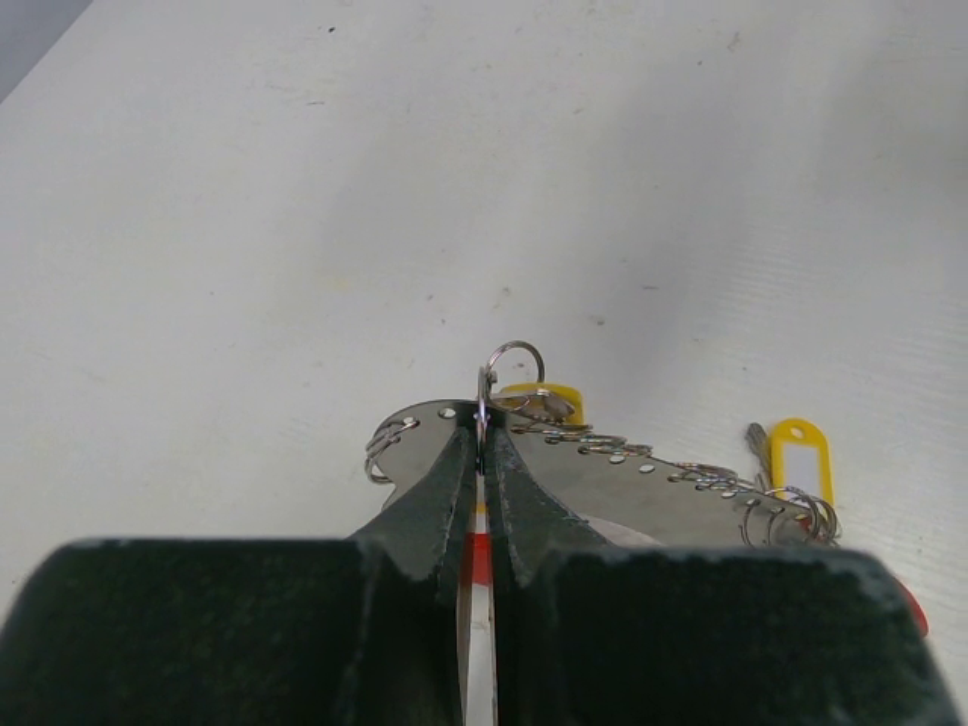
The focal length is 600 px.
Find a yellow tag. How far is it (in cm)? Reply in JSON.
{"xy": [797, 445], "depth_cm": 24.0}
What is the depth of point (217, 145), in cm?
39.6
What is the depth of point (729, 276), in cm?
27.9
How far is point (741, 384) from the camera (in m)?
0.26
